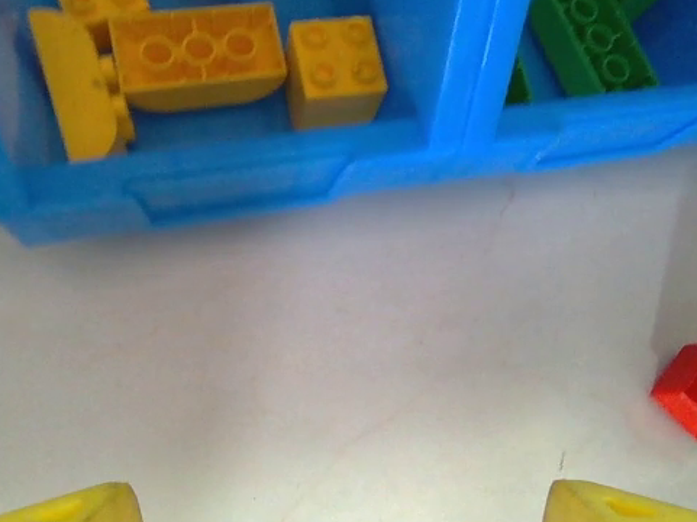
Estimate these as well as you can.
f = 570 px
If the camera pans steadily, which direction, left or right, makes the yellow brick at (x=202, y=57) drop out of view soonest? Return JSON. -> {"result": "right"}
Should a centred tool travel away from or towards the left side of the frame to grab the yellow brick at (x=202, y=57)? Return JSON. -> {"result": "towards"}
